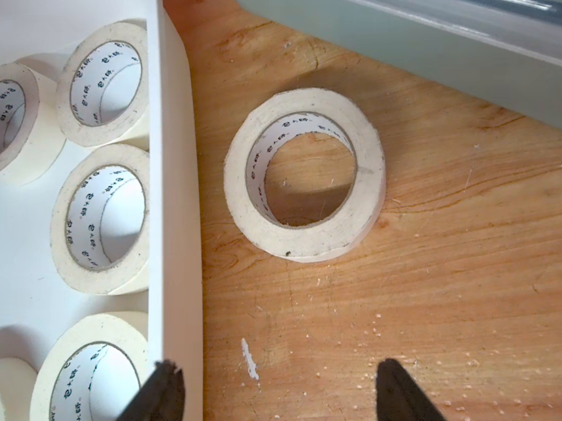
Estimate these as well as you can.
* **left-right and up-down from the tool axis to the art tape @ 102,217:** left by 16.5 cm / down by 9.7 cm
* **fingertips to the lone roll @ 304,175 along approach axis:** 19.9 cm
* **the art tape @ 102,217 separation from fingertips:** 29.4 cm
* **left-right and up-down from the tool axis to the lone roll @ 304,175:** right by 2.0 cm / down by 4.3 cm
